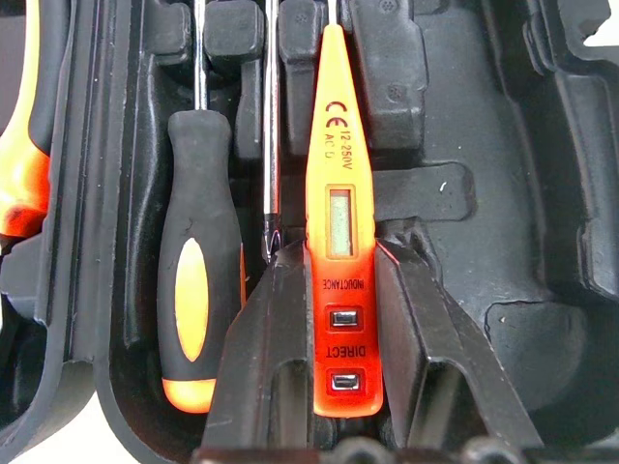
the small all-orange screwdriver at [338, 194] distance from viewpoint: 9.4 cm
the orange-and-black screwdriver at [198, 291] distance to camera: 9.7 cm
further back: point [108, 134] or point [466, 346]: point [108, 134]
point [59, 72] depth from viewpoint: 10.7 cm
camera depth of point [447, 234]: 11.6 cm
depth at point [76, 113]: 10.3 cm
the small all-orange screwdriver at [338, 194] / point [516, 331] distance: 6.7 cm
